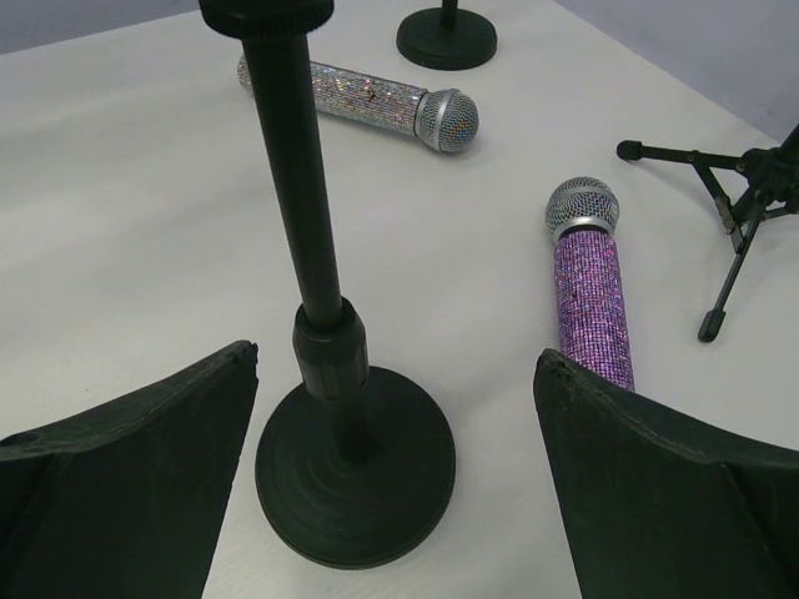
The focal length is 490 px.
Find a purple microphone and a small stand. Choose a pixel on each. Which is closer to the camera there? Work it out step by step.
Purple microphone: at (583, 206), depth ≈ 32.8 cm
Small stand: at (447, 38), depth ≈ 51.1 cm
Comparison: 32.8 < 51.1
Answer: purple microphone
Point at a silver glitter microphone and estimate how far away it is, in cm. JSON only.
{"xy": [440, 117], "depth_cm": 39.0}
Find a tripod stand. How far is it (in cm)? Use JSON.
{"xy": [769, 171], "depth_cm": 32.2}
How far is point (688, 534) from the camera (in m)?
0.07
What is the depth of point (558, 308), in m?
0.31
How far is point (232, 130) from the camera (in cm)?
44.2
